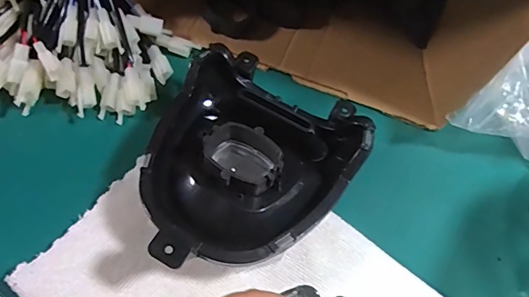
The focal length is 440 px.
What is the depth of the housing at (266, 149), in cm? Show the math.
Endpoints: (256, 57), (156, 258)
Real span ≈ 14.7 cm
Span in pixels = sqrt((256 - 156)^2 + (258 - 57)^2) = 225 px
Distance from the camera = focal length * real span / span in pixels = 440 * 14.7 / 225 = 28.7 cm
